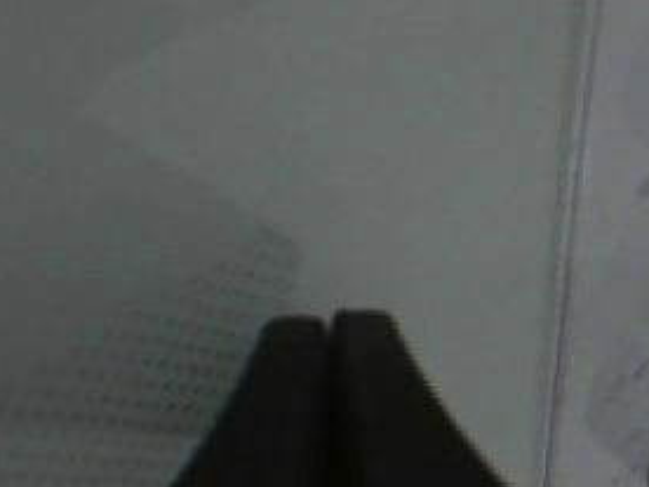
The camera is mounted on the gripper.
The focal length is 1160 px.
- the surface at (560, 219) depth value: 141 mm.
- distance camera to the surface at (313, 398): 100 mm.
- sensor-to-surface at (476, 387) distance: 149 mm.
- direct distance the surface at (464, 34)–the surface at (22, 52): 46 mm.
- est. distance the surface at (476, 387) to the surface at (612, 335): 25 mm.
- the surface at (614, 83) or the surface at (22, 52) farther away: The surface at (614, 83).
